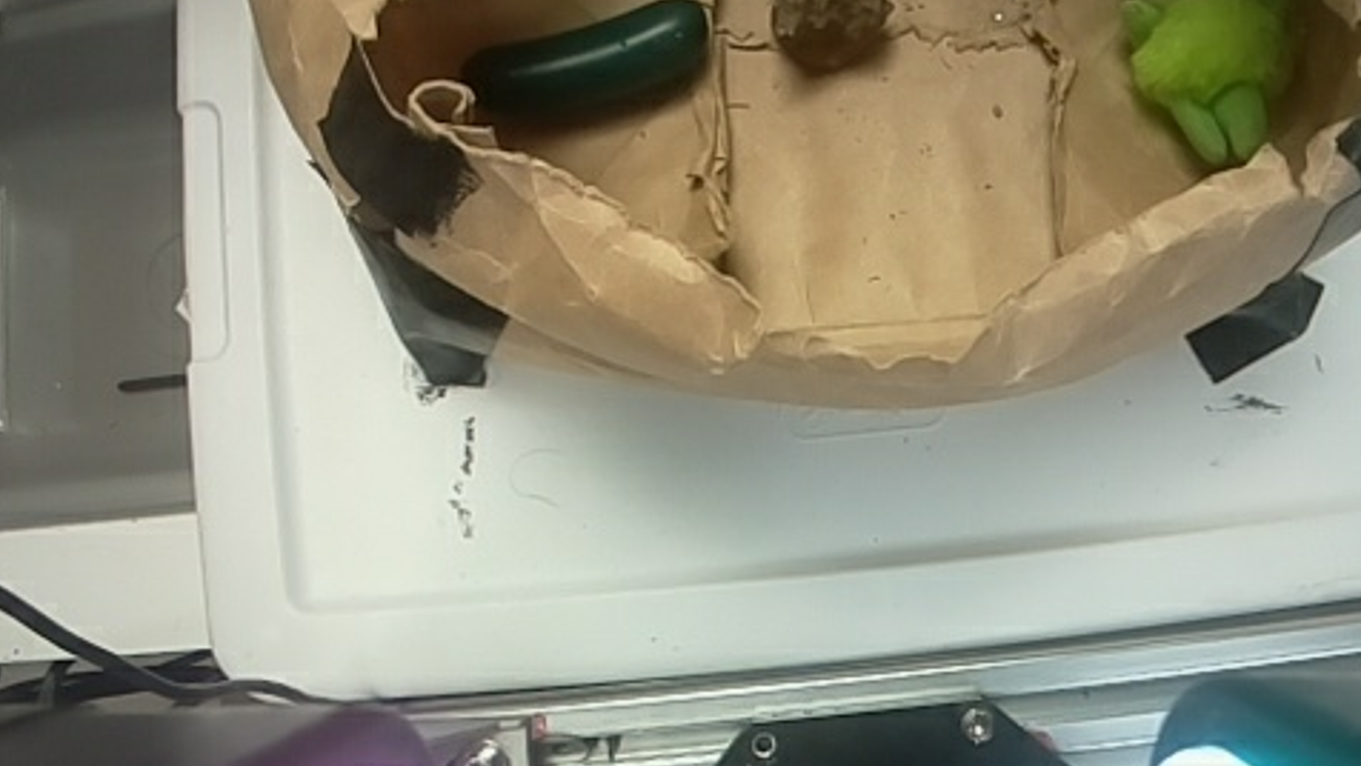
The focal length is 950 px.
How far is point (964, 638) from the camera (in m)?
0.279
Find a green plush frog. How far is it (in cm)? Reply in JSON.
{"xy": [1208, 24], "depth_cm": 25.9}
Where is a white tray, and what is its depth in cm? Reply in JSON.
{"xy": [839, 510], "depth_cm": 28.3}
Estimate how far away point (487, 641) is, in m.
0.284
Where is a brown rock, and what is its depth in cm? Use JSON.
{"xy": [827, 7], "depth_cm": 26.4}
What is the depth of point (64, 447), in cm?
29.8
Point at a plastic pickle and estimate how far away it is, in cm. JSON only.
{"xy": [590, 55], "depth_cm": 26.9}
